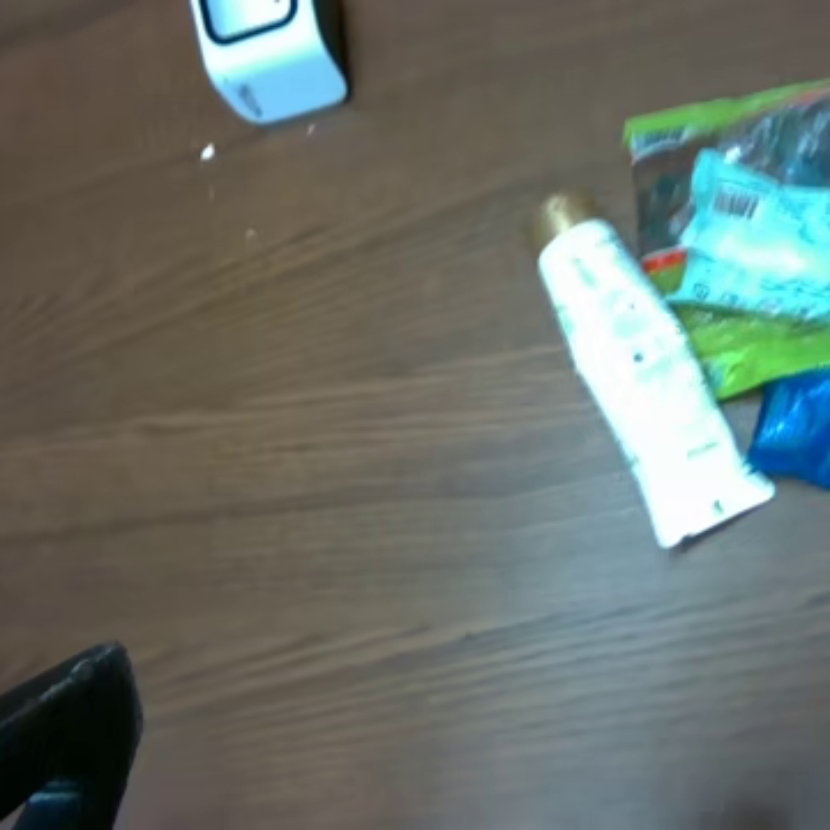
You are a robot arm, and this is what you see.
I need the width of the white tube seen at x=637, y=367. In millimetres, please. 60 millimetres
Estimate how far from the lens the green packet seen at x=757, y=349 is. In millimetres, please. 415 millimetres
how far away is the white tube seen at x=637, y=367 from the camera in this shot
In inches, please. 16.5 inches
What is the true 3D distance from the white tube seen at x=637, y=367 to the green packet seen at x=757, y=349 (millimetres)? 67 millimetres
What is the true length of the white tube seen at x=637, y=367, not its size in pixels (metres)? 0.209 metres
